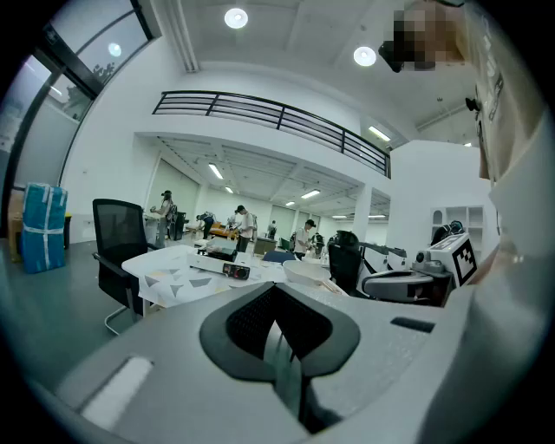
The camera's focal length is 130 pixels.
How far away from the viewer does the point at (264, 173) sit? Reply in plain English. The depth is 13.0 ft.
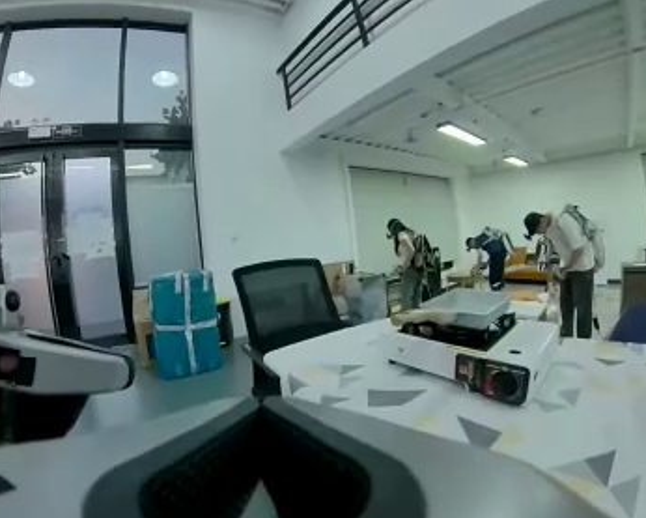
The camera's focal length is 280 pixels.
How far away from the viewer does the point at (126, 247) sit? Reply in plain English. The depth is 9.1 ft.
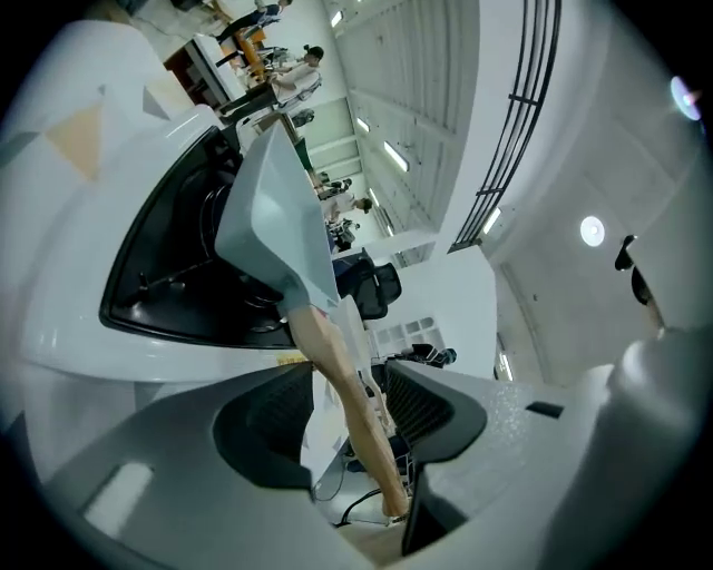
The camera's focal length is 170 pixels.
How far away from the viewer does the point at (428, 141) sit? Reply in plain English. The depth is 7.1 ft.
